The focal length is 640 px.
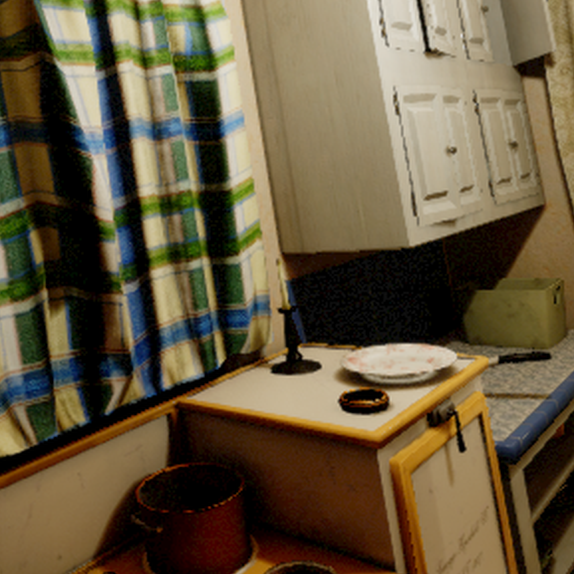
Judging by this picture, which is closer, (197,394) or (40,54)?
(40,54)

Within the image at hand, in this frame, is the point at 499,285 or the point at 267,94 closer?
the point at 267,94

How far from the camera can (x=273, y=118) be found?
86.8 inches

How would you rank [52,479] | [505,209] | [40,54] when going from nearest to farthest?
1. [40,54]
2. [52,479]
3. [505,209]

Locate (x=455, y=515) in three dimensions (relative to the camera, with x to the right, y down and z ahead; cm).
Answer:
(36, 50, 174)

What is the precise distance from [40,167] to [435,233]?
1280 millimetres

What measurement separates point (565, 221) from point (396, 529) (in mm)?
1987

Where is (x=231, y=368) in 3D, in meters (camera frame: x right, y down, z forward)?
(-0.19, 0.24, 2.11)

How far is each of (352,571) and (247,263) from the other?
817 mm

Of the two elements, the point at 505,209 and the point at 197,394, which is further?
the point at 505,209

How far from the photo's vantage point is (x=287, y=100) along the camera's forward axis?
2.16 meters

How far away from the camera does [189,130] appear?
1886 mm

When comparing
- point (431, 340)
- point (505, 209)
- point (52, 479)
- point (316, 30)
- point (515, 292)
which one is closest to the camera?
point (52, 479)

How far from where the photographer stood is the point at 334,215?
2156 millimetres

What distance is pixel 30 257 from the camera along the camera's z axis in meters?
1.44

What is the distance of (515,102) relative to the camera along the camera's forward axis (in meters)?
2.89

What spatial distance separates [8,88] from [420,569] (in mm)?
1396

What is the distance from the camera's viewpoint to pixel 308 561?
157cm

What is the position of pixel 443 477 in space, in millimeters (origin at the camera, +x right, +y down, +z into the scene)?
(337, 415, 1706)

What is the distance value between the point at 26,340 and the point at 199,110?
875 millimetres

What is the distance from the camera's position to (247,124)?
2.18 metres

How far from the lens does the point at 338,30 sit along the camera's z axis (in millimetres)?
1993

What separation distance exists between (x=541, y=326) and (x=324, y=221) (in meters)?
1.15
